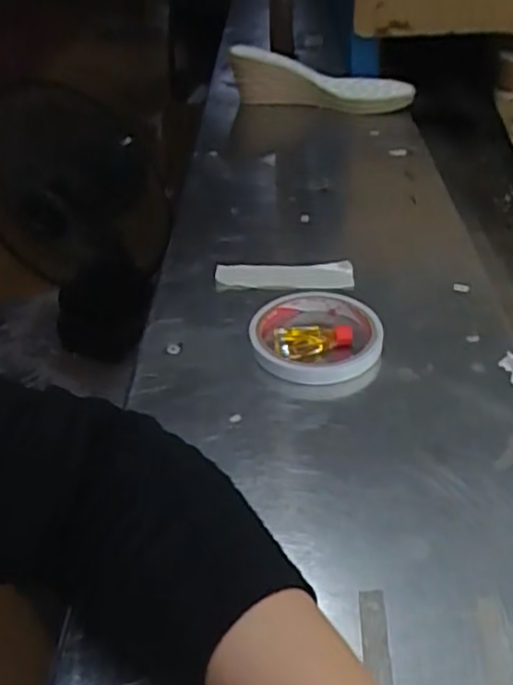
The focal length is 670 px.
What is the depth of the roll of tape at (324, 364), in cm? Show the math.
Opposite edges: (248, 336), (384, 336)
True span ≈ 9.5 cm
Apparent span = 384 − 248 = 136 px
Distance from the camera = focal length × true span ÷ apparent span = 670 × 9.5 ÷ 136 = 46.8 cm
